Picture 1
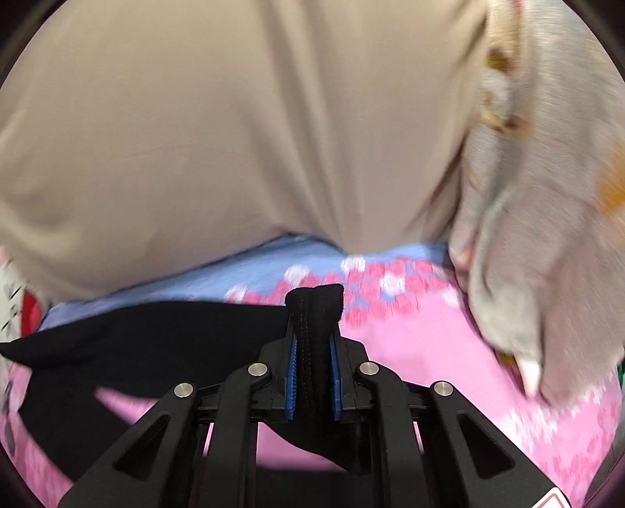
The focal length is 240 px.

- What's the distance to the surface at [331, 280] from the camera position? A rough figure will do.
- The camera is 350 mm from the surface at [331, 280].
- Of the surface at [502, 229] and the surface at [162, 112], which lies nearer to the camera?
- Pretty sure it's the surface at [162, 112].
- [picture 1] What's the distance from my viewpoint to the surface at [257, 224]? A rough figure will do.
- Roughly 322 mm from the viewpoint.
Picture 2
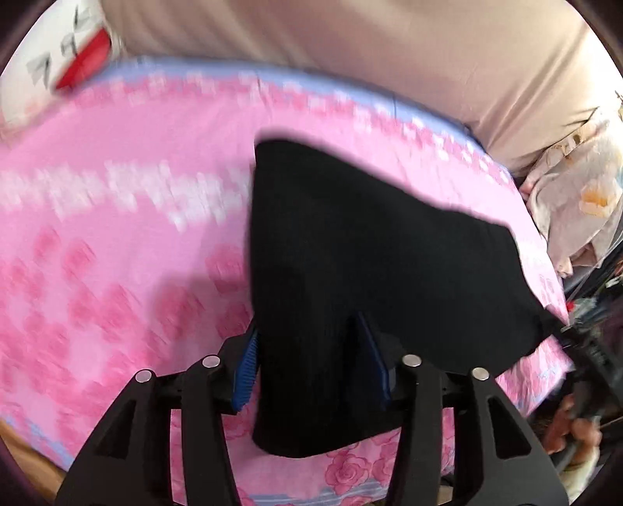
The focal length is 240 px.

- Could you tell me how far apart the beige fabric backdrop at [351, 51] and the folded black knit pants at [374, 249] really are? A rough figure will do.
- 411 mm or so.
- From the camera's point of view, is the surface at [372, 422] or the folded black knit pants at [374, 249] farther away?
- My answer is the folded black knit pants at [374, 249].
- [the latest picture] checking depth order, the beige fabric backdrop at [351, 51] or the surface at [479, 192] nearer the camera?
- The beige fabric backdrop at [351, 51] is nearer.
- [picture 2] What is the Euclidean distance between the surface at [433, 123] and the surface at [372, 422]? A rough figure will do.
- Approximately 637 mm.
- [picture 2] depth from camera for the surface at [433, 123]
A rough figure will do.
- Somewhere near 485 mm.
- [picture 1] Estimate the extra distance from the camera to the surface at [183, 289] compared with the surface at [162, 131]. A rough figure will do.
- The surface at [183, 289] sits 202 mm further back.
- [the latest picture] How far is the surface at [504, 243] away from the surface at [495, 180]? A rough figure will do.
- I'd say 377 mm.
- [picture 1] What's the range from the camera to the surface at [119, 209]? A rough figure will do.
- Maybe 221 mm.
